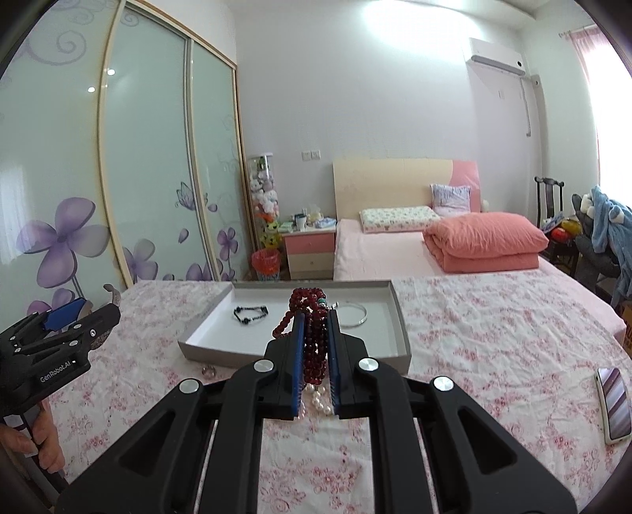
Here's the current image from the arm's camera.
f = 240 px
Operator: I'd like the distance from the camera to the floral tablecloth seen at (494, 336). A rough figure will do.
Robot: about 29 centimeters
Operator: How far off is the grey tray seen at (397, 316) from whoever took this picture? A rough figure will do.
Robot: about 36 centimeters
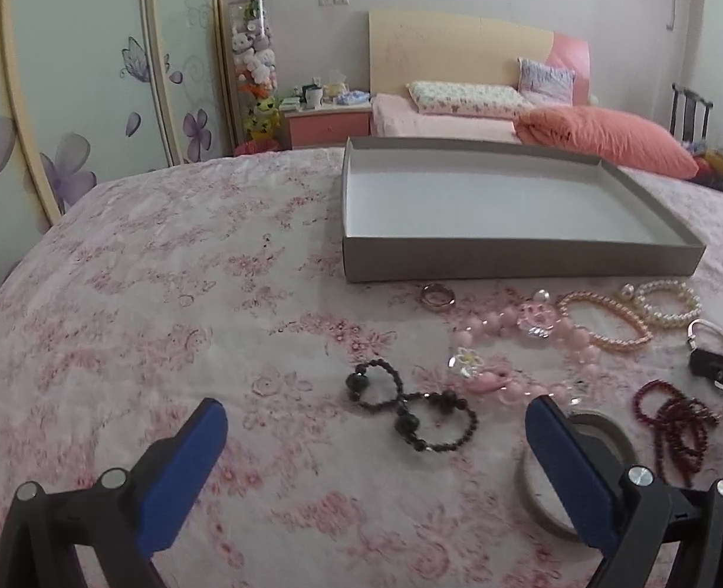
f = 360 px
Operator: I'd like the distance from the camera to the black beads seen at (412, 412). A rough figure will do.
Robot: about 17 centimeters
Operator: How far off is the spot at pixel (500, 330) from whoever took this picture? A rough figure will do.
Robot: about 20 centimeters
